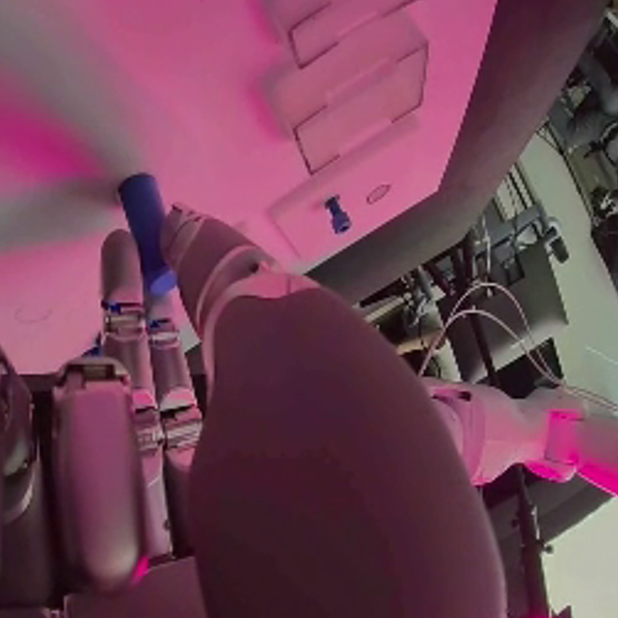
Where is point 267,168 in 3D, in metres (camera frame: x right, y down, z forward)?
(-0.021, -0.061, 0.176)

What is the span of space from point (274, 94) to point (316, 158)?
1.33 inches

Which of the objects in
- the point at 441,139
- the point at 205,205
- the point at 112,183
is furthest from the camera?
the point at 441,139

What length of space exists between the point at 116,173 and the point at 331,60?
3.64 inches

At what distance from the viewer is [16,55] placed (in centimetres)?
5.9

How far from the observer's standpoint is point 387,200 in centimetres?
29.4

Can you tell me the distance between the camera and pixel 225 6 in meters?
0.090

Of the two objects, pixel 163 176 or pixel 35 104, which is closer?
pixel 35 104

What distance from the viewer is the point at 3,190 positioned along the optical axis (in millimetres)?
86

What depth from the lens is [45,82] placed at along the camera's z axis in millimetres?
72

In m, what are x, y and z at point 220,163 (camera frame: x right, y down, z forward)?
(-0.041, -0.057, 0.153)

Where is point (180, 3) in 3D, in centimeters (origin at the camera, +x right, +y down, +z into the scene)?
(-3.4, -7.6, 8.1)

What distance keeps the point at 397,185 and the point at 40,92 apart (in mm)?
259

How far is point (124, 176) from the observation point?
12.2cm

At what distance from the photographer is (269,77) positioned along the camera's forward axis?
0.410 ft

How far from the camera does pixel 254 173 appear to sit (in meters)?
0.173

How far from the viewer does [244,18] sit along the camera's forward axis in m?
0.098

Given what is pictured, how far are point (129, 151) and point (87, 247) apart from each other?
2.16 inches

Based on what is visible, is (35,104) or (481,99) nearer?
(35,104)

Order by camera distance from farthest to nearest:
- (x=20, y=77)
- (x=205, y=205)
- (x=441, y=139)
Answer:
(x=441, y=139)
(x=205, y=205)
(x=20, y=77)

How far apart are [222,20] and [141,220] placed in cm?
6.8

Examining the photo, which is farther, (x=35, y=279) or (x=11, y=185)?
(x=35, y=279)

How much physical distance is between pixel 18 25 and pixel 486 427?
501 millimetres
